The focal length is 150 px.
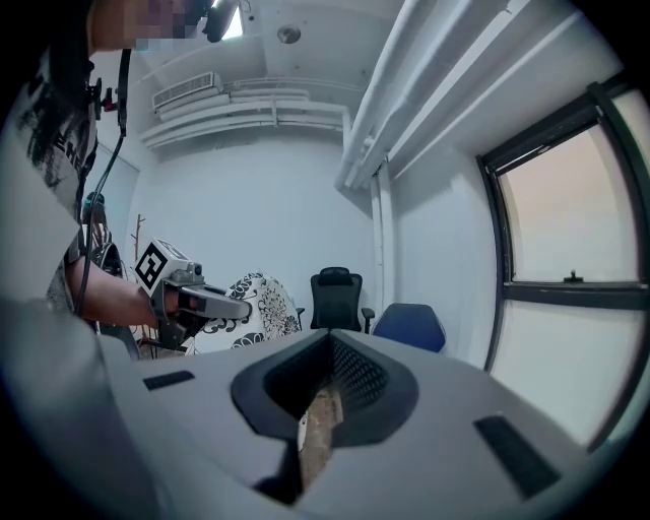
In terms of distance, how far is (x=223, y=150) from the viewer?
5.193ft

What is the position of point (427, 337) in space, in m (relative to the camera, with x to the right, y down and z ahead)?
(0.618, 0.494, 0.782)

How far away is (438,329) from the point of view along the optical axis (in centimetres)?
75.8

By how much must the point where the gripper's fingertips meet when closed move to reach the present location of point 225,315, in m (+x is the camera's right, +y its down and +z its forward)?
(-0.134, 0.029, 0.080)

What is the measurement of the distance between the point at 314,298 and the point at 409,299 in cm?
91.1

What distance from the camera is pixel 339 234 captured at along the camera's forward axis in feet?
5.71

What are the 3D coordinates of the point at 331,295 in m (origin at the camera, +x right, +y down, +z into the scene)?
(0.053, 0.380, 1.516)

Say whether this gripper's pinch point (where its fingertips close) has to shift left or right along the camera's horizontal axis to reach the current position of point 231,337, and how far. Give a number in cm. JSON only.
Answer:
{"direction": "left", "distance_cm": 12.5}

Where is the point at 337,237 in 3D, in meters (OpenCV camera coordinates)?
(0.130, -0.230, 1.736)

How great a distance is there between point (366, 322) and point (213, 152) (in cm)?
269.3

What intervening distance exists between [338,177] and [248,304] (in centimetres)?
162.3

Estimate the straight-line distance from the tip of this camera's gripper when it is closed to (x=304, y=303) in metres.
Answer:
1.63

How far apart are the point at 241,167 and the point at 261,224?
83.3 cm

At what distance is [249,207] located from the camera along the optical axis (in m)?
1.62

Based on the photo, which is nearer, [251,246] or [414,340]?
[414,340]

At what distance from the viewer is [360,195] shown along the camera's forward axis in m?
1.79

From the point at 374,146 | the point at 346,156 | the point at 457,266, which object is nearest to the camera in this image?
the point at 457,266

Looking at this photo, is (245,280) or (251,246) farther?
(251,246)

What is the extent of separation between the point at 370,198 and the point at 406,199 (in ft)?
2.02

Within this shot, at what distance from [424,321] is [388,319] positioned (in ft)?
0.76

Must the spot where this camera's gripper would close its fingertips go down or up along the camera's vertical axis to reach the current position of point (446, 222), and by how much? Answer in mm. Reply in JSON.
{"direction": "up", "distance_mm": 279}

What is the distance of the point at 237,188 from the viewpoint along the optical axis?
1605 mm

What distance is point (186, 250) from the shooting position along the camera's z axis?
1494mm

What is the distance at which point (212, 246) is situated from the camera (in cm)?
154.8

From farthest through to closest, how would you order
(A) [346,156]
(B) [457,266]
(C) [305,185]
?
(C) [305,185] → (A) [346,156] → (B) [457,266]

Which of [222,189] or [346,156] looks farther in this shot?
[222,189]

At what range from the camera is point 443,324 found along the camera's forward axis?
2.775 feet
